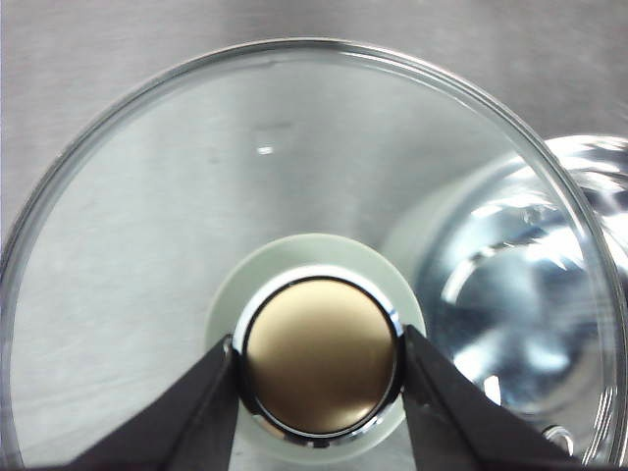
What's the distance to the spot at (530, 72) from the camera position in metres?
0.414
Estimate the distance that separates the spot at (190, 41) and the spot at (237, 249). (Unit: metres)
0.195
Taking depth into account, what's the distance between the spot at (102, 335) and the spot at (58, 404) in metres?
0.064
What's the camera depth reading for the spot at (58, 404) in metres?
0.363
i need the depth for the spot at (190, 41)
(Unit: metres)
0.407
